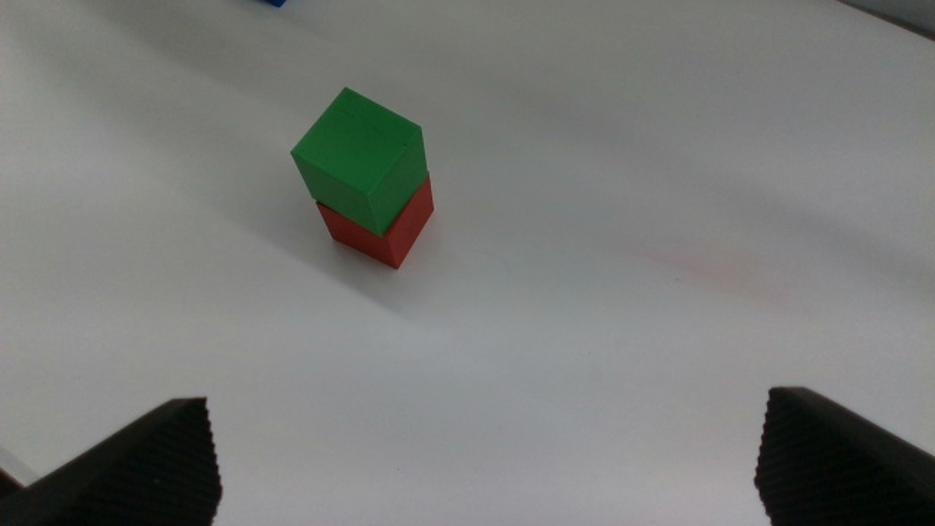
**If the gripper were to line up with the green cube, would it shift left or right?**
left

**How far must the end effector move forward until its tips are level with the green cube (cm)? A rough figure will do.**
24 cm

